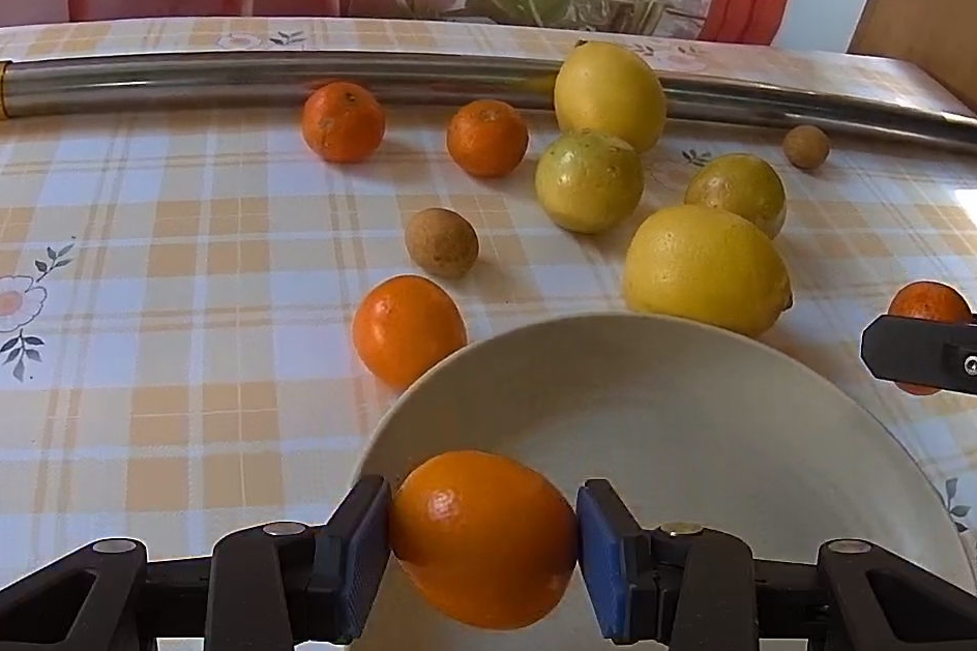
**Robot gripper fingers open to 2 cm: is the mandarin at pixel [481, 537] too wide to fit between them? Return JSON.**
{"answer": true}

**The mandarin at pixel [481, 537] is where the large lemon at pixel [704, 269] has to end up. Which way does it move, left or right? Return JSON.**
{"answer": "left"}

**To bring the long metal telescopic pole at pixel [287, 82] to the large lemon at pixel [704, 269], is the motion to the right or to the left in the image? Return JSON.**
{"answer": "right"}

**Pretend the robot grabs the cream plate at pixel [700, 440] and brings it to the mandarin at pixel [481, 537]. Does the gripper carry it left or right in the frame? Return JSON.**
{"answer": "left"}

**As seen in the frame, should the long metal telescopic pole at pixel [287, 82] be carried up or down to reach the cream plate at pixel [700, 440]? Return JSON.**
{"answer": "down"}

